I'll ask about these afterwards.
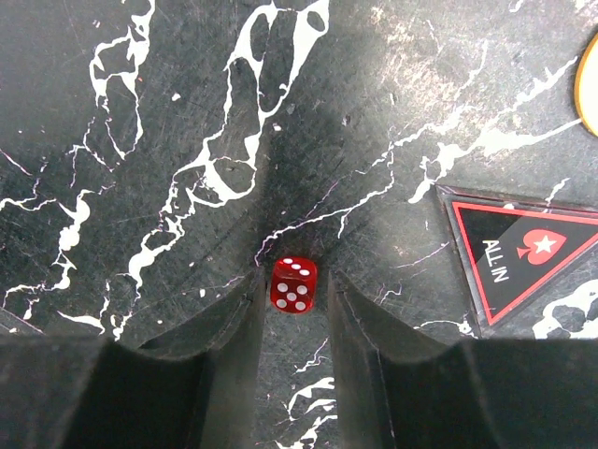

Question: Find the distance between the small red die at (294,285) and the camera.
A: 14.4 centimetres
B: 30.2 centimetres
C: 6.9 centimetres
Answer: A

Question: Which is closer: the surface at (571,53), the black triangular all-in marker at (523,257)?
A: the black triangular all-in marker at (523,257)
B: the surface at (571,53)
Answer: B

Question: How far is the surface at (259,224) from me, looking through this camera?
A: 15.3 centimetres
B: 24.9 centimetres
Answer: A

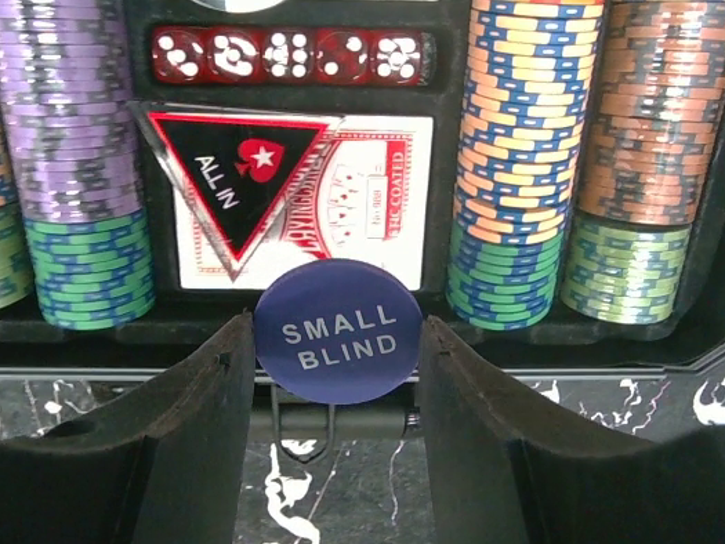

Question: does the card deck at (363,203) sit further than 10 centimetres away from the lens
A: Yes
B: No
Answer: A

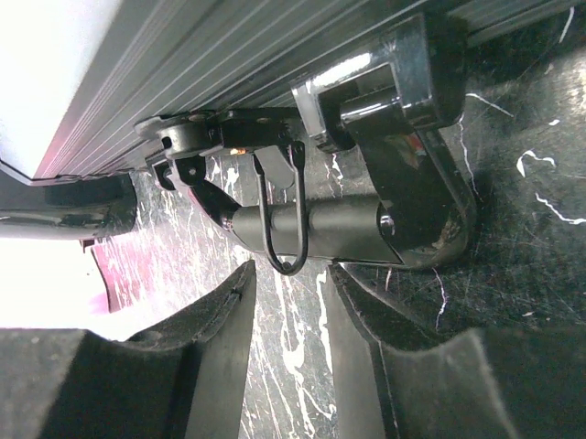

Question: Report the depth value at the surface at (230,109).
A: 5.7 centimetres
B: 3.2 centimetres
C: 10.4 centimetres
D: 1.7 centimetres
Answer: C

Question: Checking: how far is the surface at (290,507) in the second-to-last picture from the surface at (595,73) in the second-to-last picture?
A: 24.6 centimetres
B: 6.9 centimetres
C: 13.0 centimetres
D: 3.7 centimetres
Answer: A

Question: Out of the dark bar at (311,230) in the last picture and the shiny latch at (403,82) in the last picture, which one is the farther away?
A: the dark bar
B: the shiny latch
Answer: A

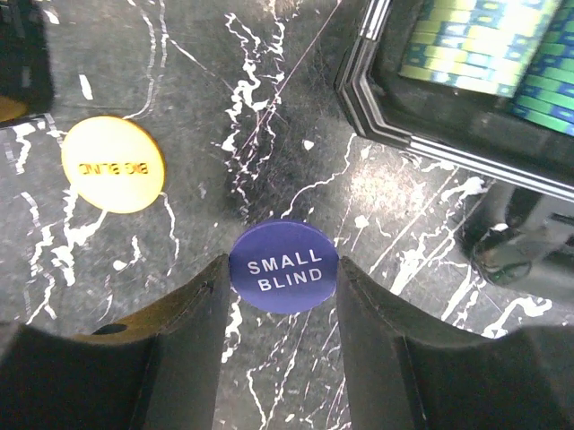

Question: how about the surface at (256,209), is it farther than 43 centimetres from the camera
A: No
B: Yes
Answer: A

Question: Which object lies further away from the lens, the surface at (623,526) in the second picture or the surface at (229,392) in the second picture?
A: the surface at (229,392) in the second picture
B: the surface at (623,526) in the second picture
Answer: A

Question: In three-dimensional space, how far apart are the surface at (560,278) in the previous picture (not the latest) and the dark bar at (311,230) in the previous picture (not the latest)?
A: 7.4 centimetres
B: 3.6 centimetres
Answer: A

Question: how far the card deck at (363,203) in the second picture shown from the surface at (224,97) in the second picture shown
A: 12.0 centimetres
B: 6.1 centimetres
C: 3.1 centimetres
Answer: B

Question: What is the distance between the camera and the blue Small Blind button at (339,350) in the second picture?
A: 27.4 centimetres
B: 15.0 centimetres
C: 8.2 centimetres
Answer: B

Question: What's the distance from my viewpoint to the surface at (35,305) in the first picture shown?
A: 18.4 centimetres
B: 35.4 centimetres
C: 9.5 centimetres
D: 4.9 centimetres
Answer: A

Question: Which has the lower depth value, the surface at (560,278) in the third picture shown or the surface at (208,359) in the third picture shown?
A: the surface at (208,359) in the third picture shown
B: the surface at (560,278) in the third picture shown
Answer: A

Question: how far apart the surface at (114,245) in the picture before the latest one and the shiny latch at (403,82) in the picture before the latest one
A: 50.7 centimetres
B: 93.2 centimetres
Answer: A

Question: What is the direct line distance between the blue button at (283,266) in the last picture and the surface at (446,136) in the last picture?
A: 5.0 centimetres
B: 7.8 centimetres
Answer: B

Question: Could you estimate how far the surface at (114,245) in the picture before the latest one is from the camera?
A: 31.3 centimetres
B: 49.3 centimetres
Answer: B

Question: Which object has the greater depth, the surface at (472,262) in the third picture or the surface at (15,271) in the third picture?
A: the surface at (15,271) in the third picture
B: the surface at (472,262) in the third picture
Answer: A

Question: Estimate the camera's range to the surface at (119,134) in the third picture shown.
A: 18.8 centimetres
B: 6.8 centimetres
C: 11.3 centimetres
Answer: C

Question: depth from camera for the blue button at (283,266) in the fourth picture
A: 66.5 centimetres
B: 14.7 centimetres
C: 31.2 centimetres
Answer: B

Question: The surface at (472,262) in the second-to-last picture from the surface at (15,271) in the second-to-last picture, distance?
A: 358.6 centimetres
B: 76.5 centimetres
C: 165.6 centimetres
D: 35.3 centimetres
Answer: B

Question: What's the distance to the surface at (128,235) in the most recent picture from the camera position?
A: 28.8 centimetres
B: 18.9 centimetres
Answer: B

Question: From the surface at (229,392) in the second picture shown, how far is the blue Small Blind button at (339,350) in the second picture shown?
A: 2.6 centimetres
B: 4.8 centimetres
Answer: B

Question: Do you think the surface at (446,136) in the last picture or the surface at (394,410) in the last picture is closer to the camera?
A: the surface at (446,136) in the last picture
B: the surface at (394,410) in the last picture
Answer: B

